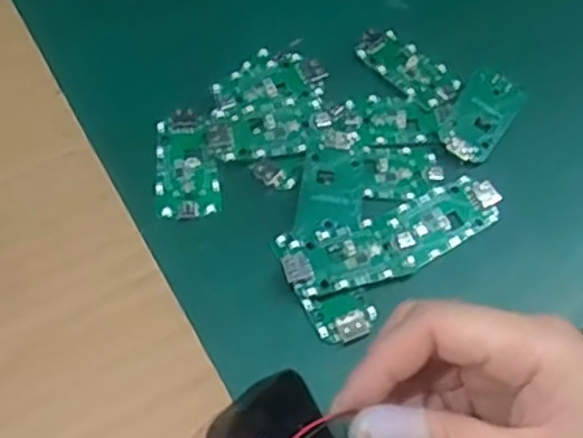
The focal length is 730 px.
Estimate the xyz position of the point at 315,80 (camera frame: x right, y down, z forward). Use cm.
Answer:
(1.3, -7.7, 40.1)

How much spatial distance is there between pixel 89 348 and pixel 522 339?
0.639ft

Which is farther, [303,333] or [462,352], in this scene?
[303,333]

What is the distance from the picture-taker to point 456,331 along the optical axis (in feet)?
0.75

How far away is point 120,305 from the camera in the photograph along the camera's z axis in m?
0.34

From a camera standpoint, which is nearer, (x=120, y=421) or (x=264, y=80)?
(x=120, y=421)

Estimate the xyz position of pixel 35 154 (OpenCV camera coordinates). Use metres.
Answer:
(-0.130, -0.033, 0.370)

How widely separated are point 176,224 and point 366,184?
0.10 meters

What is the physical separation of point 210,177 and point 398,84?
0.393 ft

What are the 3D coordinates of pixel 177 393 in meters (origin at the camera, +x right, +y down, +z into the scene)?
(-0.049, 0.075, 0.316)

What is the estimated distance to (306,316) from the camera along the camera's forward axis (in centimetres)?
33.7

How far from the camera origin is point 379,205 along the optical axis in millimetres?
363

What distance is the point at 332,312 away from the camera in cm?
33.7

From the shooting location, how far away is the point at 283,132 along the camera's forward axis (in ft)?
1.24

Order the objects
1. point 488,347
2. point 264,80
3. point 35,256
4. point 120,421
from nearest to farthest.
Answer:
point 488,347 < point 120,421 < point 35,256 < point 264,80

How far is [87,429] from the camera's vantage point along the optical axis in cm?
31.2

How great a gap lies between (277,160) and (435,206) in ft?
0.27

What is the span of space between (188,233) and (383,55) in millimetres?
156

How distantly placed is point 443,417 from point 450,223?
0.481 feet

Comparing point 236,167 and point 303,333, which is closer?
point 303,333

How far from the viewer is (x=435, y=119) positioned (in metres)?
0.40

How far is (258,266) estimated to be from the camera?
1.153ft

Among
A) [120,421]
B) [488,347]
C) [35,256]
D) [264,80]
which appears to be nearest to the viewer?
[488,347]
